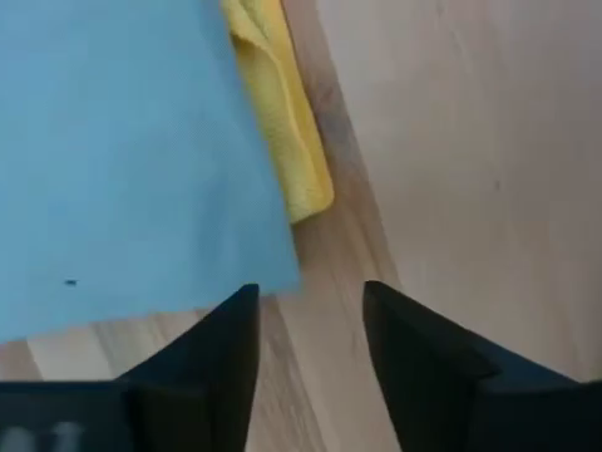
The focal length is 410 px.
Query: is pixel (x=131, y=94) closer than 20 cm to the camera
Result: yes
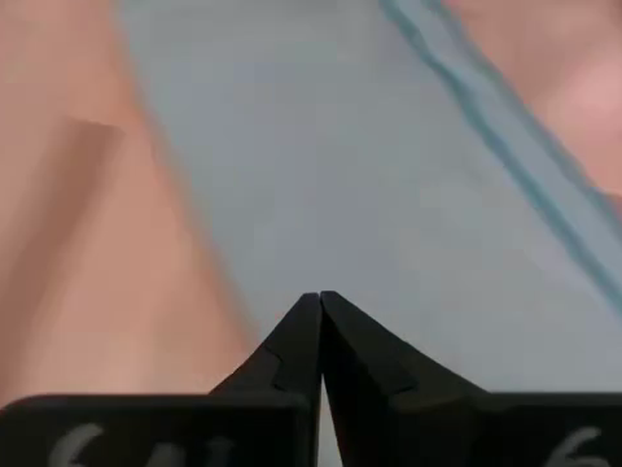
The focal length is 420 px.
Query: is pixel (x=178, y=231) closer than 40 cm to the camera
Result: yes
